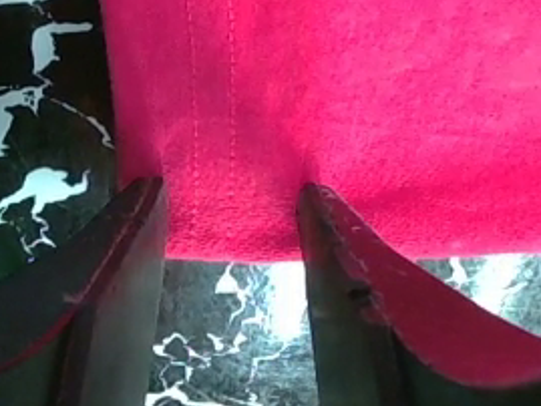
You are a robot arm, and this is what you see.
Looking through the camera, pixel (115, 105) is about 13.6 cm away.
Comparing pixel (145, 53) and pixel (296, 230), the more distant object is pixel (296, 230).
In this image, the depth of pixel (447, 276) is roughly 18.4 cm.
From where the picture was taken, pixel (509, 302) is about 19.4 cm away.
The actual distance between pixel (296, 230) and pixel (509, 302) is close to 6.7 cm.
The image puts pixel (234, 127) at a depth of 14.1 cm.
